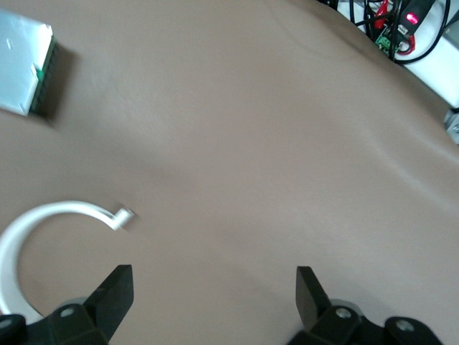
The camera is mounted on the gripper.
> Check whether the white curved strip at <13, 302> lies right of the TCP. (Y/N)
N
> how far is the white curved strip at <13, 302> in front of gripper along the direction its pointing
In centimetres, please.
15.7
